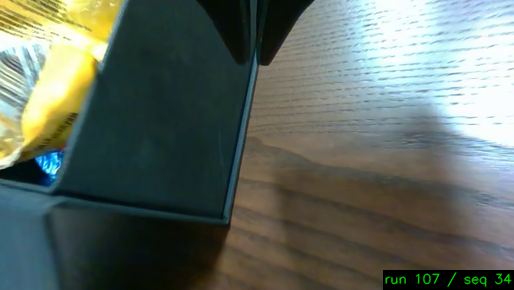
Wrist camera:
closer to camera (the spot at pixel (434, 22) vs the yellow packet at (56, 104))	the yellow packet at (56, 104)
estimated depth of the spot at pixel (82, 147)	77 millimeters
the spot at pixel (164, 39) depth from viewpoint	104 millimeters
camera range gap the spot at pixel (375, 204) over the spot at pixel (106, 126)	21 millimeters
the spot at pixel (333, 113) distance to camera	126 millimeters
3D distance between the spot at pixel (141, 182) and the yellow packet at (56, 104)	43 millimeters
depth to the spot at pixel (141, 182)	95 millimeters
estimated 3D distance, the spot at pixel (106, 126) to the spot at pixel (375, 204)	103 millimeters
